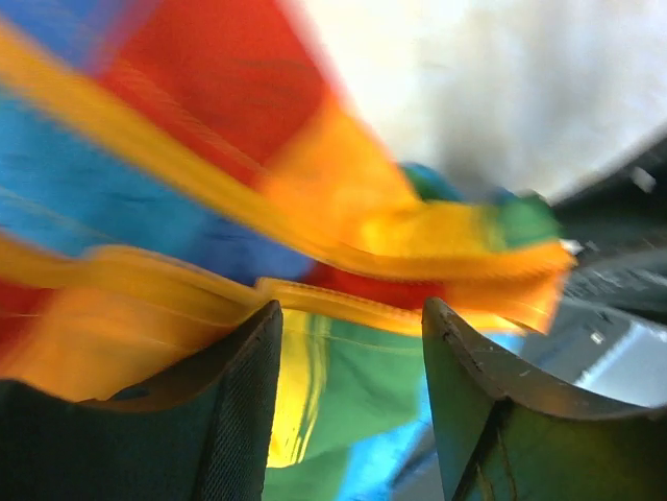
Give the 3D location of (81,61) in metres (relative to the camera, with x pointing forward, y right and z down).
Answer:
(0.102, -0.056, -0.042)

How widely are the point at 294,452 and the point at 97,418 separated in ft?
0.48

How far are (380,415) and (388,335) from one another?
0.04 metres

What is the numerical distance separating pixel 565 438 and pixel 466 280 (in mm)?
127

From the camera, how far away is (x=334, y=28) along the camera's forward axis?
14.9cm

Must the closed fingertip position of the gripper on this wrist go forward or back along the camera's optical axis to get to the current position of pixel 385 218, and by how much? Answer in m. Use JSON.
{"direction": "forward", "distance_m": 0.028}

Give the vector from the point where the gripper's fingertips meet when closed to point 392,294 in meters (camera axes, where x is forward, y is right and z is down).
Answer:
(0.026, 0.016, -0.002)

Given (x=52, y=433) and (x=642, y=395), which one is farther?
(x=642, y=395)

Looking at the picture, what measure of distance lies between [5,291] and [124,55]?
0.06 meters

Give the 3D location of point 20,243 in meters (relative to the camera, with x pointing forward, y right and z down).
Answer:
(0.109, -0.074, -0.002)

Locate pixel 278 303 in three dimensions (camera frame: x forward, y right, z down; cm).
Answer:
(14.0, -1.7, 1.6)

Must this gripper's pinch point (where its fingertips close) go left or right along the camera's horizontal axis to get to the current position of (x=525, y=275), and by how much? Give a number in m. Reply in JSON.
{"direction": "right", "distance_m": 0.066}

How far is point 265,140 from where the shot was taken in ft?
0.43

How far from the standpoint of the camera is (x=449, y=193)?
0.20 m

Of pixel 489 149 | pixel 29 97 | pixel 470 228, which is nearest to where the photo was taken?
pixel 29 97

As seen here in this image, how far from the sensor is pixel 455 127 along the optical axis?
7.54 inches

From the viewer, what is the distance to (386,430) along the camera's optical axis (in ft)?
0.64

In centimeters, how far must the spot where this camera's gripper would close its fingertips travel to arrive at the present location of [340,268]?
2.4

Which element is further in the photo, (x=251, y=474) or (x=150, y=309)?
(x=150, y=309)

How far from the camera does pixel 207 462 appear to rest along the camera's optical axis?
0.07 metres

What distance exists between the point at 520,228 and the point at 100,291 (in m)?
0.14

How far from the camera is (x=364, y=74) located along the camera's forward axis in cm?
16.0

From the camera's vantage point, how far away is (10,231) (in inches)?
4.20

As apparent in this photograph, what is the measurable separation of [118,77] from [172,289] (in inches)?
2.22

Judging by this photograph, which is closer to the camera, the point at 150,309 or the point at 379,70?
the point at 150,309

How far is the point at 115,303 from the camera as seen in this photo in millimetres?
122

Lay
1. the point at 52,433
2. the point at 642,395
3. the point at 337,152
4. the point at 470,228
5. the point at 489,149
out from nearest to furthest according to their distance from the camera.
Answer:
the point at 52,433
the point at 337,152
the point at 470,228
the point at 489,149
the point at 642,395
